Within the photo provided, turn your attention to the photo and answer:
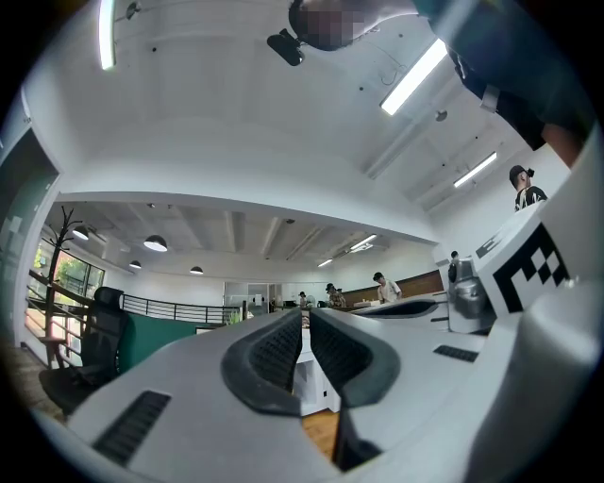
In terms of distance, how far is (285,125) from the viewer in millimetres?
1961

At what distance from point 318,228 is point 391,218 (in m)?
2.410

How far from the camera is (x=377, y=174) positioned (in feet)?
8.673

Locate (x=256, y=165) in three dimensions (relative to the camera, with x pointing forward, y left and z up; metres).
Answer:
(1.648, 0.592, 0.960)

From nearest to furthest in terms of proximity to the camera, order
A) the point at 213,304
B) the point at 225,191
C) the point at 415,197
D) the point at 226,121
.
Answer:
the point at 225,191 → the point at 226,121 → the point at 415,197 → the point at 213,304

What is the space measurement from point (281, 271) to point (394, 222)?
15.979 ft

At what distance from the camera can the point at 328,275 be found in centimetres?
594.6

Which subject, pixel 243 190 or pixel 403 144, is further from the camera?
pixel 403 144

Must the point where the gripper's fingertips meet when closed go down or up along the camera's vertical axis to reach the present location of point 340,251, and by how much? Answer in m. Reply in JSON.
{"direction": "down", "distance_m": 0.397}

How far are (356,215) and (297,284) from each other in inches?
172.54

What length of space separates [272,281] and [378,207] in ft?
16.336

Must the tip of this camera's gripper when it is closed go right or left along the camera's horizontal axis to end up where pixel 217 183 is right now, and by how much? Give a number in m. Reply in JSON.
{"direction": "left", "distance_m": 0.928}

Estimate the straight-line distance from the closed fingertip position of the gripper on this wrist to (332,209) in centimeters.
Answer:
183.7

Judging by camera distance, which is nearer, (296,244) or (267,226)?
(267,226)

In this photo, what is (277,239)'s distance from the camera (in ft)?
17.285

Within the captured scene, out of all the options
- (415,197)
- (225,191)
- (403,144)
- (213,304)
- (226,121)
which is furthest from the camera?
(213,304)

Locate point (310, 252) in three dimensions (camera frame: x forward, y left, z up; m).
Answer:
(6.155, -0.329, -0.525)

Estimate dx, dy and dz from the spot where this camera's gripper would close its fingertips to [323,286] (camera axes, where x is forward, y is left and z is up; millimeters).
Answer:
(5707, -870, -1900)

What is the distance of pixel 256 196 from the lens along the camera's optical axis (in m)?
1.465

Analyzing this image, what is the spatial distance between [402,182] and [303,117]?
2752mm

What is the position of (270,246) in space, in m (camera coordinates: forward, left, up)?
(5.738, 1.319, -0.261)

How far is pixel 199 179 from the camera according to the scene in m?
1.278

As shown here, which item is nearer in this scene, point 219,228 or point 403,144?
point 403,144

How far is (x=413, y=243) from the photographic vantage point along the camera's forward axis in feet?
13.734

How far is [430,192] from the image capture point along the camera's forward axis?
3.044 metres

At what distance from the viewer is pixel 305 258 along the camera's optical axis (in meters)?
6.173

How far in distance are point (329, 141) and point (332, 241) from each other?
148.06 inches
